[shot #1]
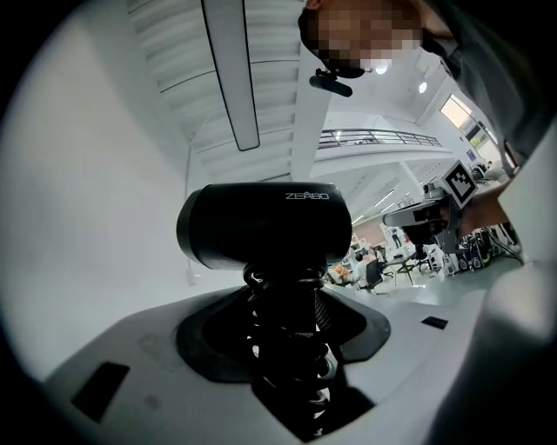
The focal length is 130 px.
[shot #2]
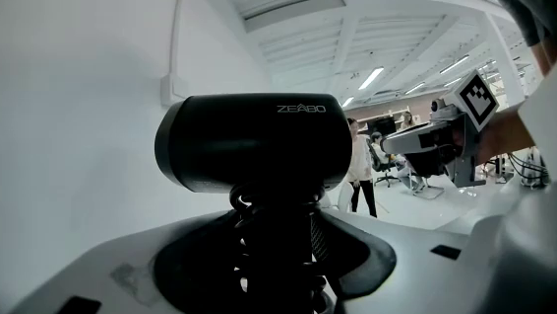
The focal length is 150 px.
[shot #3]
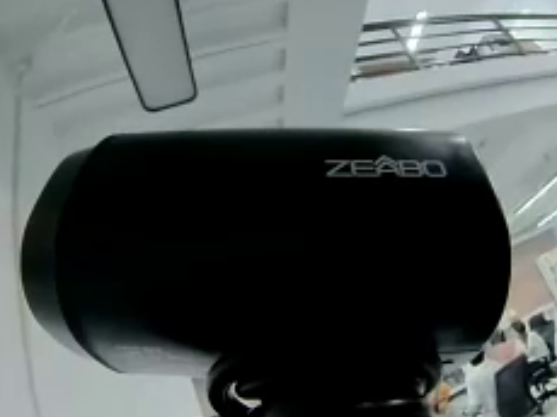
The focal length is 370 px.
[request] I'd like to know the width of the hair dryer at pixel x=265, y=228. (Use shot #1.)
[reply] 7 centimetres.
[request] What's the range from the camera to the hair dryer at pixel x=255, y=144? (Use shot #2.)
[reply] 10 centimetres.
